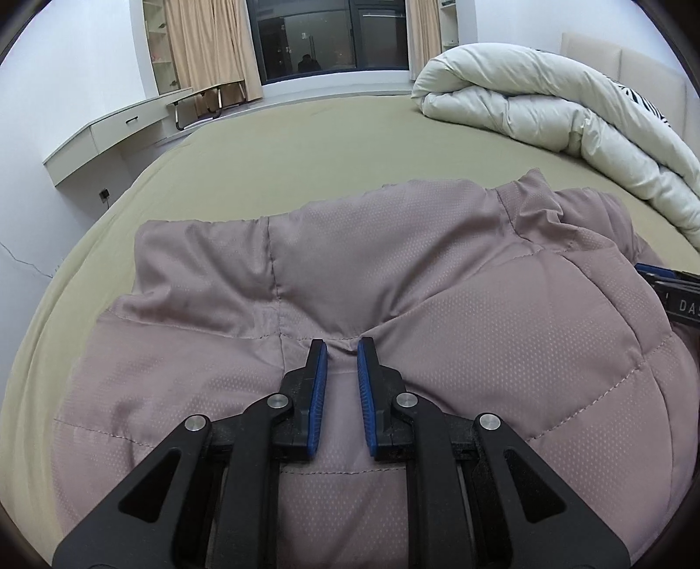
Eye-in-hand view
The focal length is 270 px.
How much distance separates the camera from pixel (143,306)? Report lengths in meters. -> Looks like 0.127 meters.
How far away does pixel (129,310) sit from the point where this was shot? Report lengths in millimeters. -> 128 millimeters from the camera.
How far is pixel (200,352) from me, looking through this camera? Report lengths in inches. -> It's 4.7 inches away.
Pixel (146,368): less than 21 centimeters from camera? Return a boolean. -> True
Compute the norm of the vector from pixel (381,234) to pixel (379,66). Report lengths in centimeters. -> Approximately 310.7 centimeters.
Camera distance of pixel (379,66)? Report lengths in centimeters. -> The depth is 218.7 centimeters.
